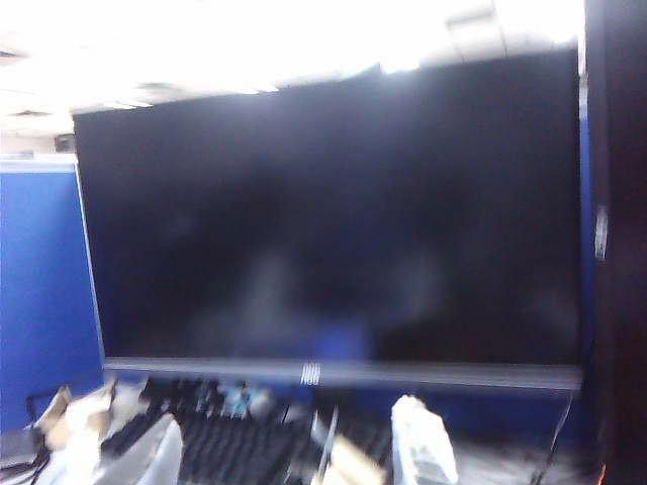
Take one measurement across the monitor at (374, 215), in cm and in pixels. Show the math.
Real size: about 61.5 cm
Edges: (87, 228), (577, 207)
Apparent size = sqrt((577 - 87)^2 + (228 - 207)^2) = 490 px
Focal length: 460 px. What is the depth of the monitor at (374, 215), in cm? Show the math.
Distance from the camera = focal length * real size / apparent size = 460 * 61.5 / 490 = 57.7 cm
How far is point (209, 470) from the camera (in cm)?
57.5
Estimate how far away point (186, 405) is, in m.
0.735
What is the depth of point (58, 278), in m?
0.855
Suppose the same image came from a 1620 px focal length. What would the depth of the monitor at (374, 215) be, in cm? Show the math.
Distance from the camera = focal length * real size / apparent size = 1620 * 61.5 / 490 = 203.3 cm
